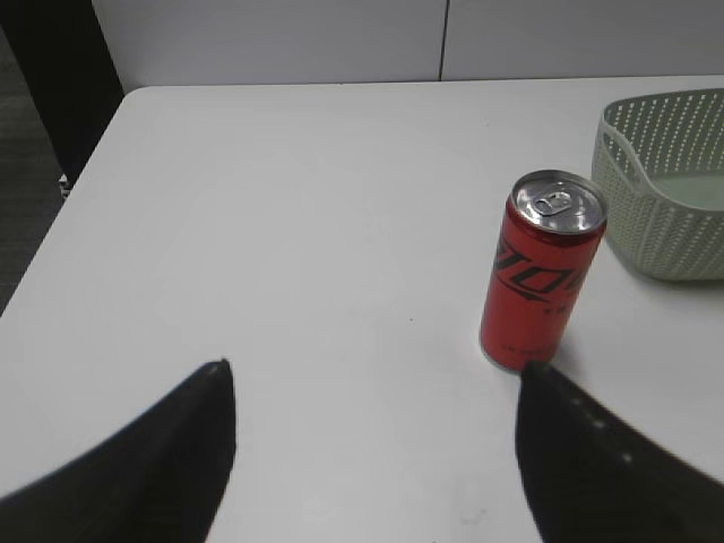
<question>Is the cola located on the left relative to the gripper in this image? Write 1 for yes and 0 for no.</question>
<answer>0</answer>
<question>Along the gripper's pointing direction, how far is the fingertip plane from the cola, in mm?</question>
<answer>About 206 mm</answer>
